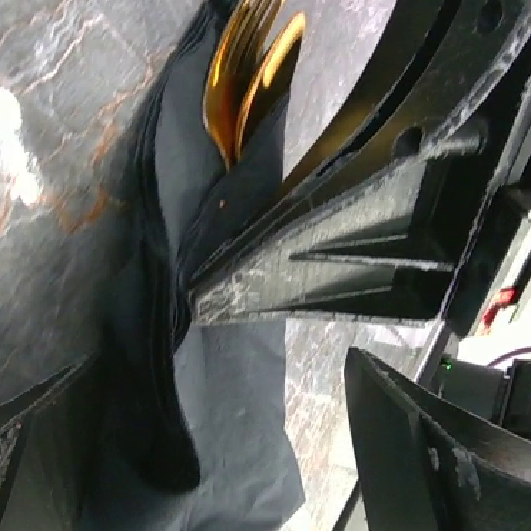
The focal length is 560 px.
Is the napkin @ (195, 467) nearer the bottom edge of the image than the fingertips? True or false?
True.

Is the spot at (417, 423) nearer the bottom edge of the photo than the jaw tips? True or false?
True.

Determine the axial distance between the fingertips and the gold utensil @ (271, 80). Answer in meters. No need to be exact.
0.09

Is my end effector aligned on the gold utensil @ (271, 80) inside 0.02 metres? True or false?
False.

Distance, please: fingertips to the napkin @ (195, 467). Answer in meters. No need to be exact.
0.04

